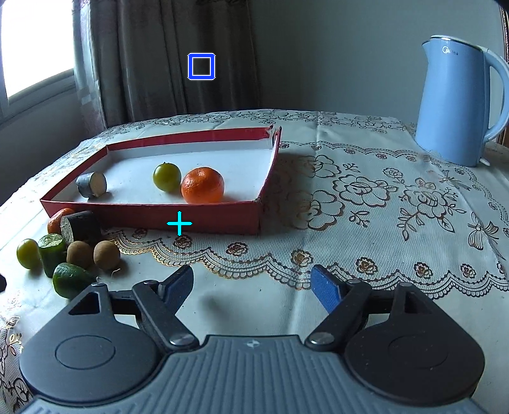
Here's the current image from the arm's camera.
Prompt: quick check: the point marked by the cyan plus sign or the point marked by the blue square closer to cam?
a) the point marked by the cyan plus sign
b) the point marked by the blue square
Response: a)

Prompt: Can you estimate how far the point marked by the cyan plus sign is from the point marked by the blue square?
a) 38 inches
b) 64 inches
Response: a)

